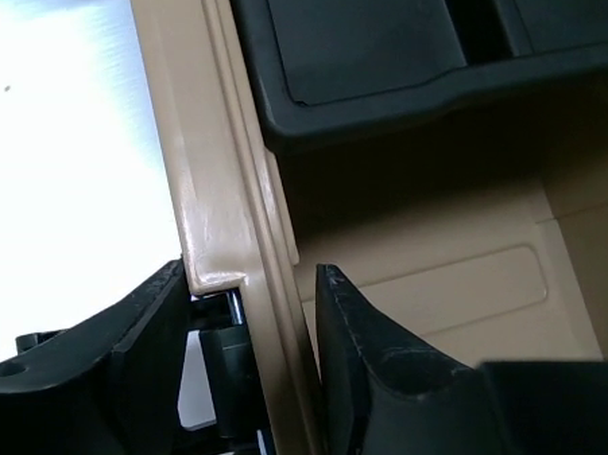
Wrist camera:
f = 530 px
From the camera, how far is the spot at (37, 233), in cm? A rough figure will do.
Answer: Depth: 28 cm.
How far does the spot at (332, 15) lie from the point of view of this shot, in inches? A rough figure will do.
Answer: It's roughly 6 in from the lens.
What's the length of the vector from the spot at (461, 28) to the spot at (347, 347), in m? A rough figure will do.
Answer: The distance is about 0.13 m.
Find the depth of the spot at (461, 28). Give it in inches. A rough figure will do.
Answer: The depth is 7 in.
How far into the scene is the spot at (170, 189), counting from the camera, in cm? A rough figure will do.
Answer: The spot at (170, 189) sits about 13 cm away.
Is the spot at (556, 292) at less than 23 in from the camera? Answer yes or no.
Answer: yes
